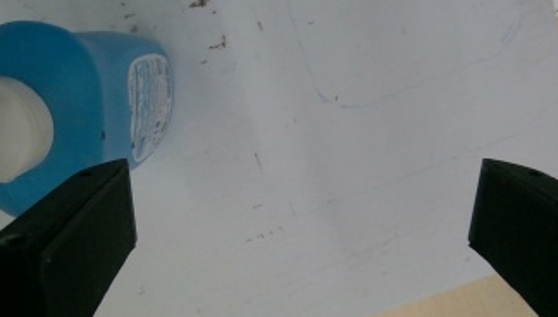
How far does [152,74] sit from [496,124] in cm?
28.0

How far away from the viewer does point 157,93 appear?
239 mm

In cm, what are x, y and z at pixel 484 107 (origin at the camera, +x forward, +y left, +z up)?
(31.8, -17.2, 4.3)

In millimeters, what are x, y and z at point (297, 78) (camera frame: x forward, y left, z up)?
(297, -14, 64)

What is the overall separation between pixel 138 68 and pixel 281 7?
0.446 feet

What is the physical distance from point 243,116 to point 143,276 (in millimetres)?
167

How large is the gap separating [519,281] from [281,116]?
0.232 metres

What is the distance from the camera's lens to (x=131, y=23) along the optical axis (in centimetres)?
27.6

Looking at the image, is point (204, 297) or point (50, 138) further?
point (204, 297)

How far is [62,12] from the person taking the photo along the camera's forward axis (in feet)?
0.884

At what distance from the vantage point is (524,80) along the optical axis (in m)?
0.315

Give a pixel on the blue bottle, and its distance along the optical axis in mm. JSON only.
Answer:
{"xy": [74, 93], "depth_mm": 134}

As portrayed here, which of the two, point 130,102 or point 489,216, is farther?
point 130,102

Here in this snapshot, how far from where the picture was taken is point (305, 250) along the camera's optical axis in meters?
0.335

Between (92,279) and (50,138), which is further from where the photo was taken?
(50,138)

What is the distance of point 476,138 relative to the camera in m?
0.324

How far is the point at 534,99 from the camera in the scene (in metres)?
0.320

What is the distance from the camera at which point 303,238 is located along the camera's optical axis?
33.2 cm
